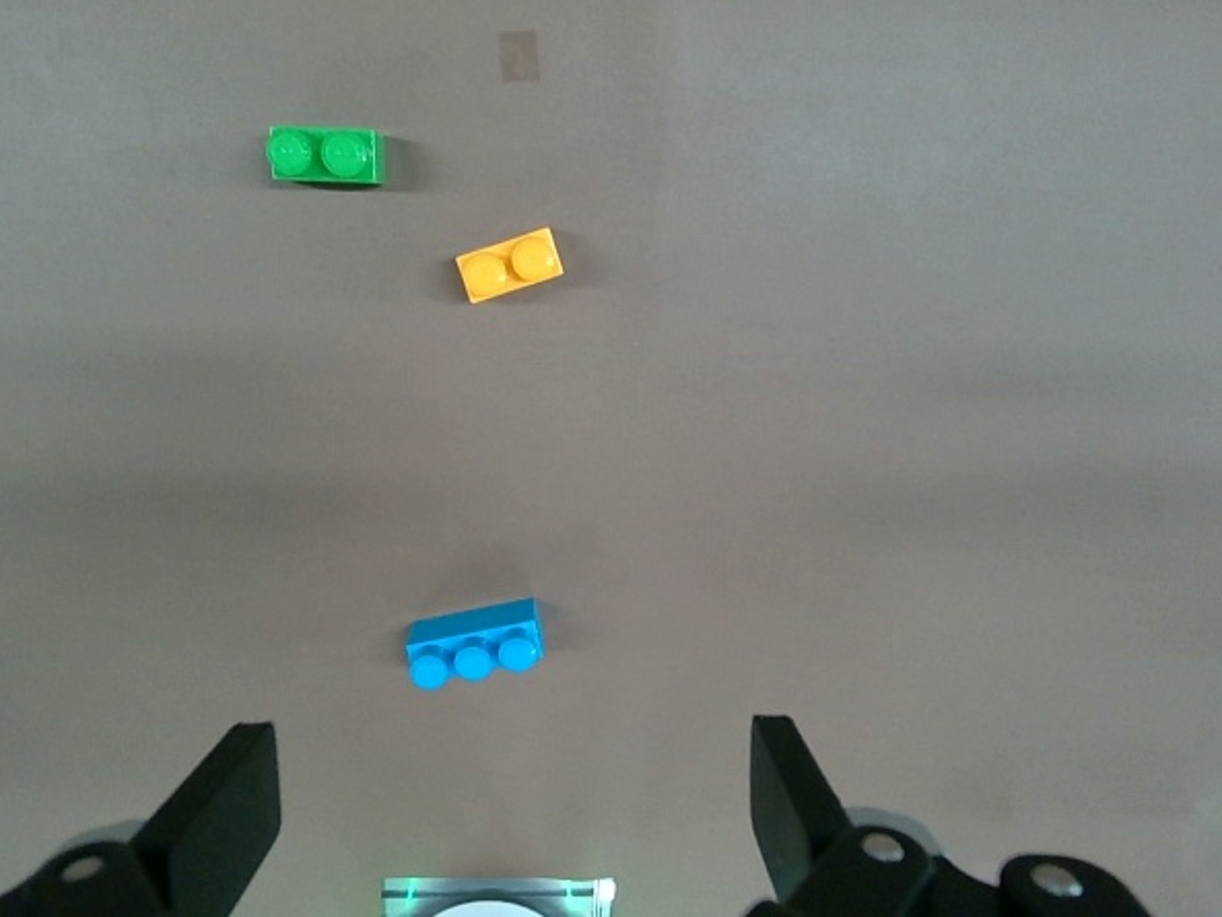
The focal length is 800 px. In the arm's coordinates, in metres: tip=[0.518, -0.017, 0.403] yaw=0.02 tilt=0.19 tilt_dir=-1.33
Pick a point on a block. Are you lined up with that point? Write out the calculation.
Block: pixel (464, 643)
Going straight down, the gripper lands at: (528, 363)
Gap right in the image: about -0.052 m
Gap up in the image: about -0.190 m
Image right, in the arm's axes = (cos(yaw), sin(yaw)) = (cos(0.02), sin(0.02)) = (1.000, 0.020)
Image up, in the arm's axes = (-sin(yaw), cos(yaw)) = (-0.020, 1.000)
Move = gap right * image right + gap up * image up = -0.052 * (1.000, 0.020) + (-0.190) * (-0.020, 1.000) = (-0.048, -0.191) m
Goal = tip + move = (0.518, -0.017) + (-0.048, -0.191) = (0.470, -0.208) m
Distance to move = sqrt((-0.048)^2 + (-0.191)^2) = 0.197 m
Lined up (within 0.02 m)? 0.197 >= 0.02, so no
